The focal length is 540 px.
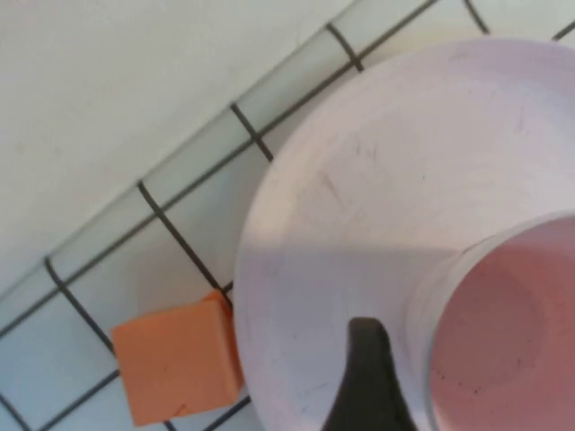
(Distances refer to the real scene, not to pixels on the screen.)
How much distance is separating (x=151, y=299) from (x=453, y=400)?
14.6 cm

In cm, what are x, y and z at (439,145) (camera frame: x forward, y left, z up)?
(25.4, -7.0, 3.5)

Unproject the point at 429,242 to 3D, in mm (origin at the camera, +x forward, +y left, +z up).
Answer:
(255, -65, -10)

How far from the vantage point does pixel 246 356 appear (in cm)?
25.2

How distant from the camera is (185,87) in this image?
0.26 meters

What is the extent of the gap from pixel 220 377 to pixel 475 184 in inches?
5.69

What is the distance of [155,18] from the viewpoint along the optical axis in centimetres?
25.4

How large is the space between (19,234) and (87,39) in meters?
0.10

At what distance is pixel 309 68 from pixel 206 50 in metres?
0.05

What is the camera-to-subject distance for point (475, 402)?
242 millimetres

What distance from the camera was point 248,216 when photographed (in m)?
0.26

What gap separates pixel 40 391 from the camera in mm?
262

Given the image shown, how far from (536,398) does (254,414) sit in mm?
125

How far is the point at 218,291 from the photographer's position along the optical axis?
259 mm

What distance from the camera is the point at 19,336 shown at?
10.40 inches

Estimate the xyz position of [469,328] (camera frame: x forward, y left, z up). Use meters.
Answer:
(0.246, -0.080, -0.048)

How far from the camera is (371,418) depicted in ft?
0.24

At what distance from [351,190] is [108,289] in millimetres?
126
